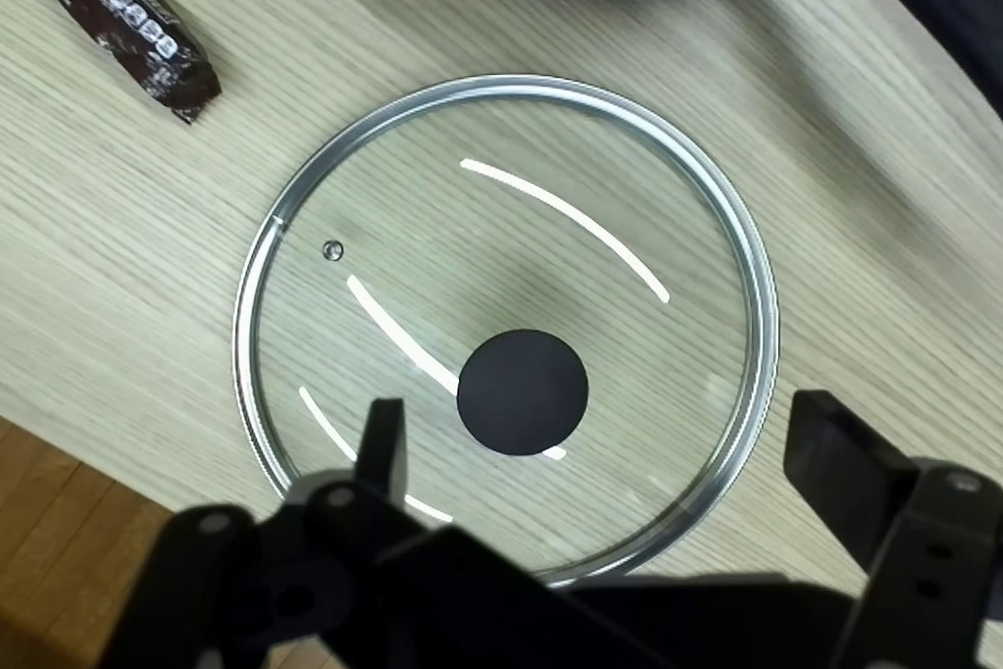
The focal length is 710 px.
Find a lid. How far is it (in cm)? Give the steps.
Location: (507, 269)
Edges: (261, 229), (768, 400)
Span in pixels = √((768 - 261)² + (400 - 229)²) = 535 px
True span ≈ 28.6 cm
Depth = focal length · true span / span in pixels = 710 · 28.6 / 535 = 38.0 cm
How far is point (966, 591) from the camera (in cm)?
8.7
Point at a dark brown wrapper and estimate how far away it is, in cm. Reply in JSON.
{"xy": [139, 30], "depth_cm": 31.3}
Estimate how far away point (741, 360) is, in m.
0.39
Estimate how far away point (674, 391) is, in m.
0.40
